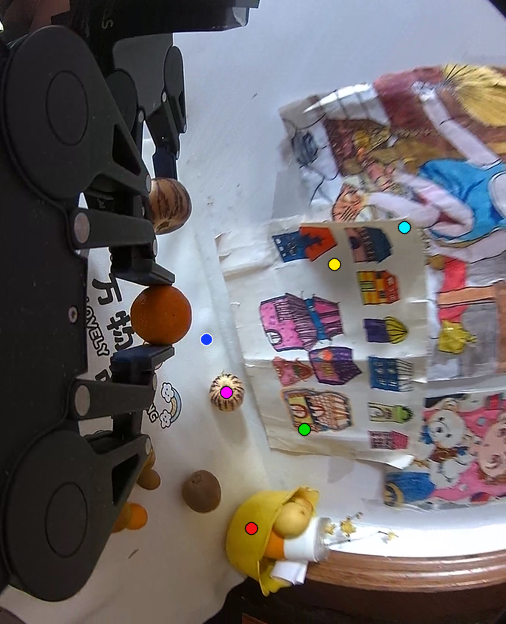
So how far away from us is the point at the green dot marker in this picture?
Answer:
around 43.7 cm
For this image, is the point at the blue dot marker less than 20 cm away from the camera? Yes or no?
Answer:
no
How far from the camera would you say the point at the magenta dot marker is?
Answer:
around 39.2 cm
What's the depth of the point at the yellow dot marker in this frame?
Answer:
around 33.7 cm
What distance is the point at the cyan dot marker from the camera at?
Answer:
around 26.8 cm
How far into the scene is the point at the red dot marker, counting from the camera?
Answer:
around 36.1 cm
